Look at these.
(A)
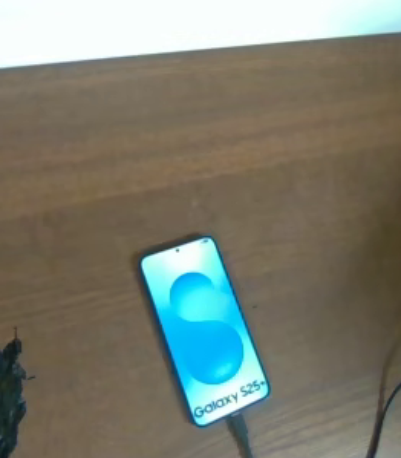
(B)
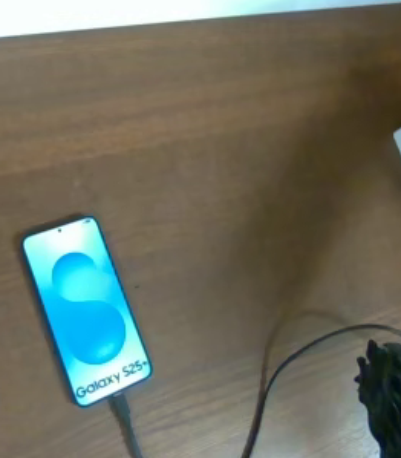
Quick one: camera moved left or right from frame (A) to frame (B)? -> right
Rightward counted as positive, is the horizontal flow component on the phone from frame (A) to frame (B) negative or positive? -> negative
